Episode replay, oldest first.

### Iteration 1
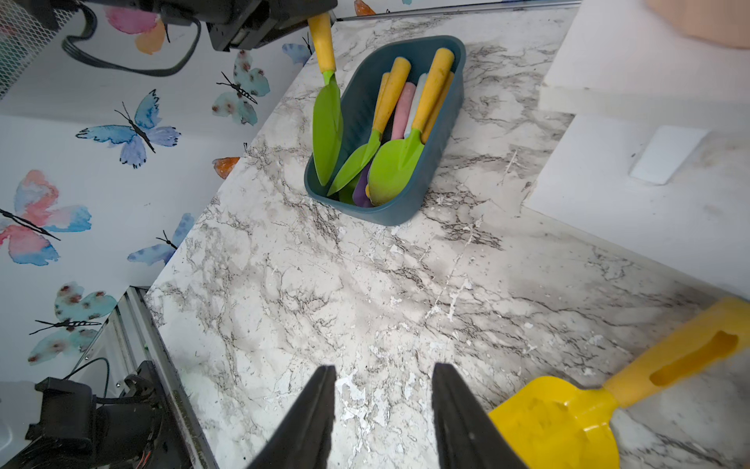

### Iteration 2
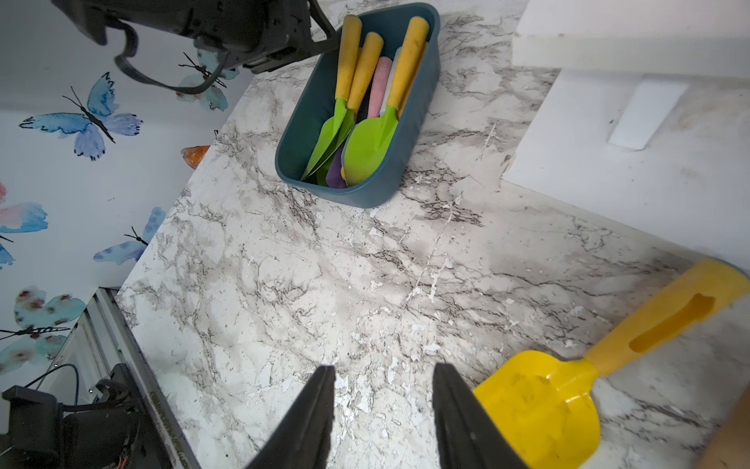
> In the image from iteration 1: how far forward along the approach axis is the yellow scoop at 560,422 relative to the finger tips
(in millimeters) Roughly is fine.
60
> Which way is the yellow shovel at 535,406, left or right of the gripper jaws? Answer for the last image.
right
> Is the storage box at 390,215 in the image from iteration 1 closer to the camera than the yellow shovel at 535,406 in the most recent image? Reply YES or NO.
NO
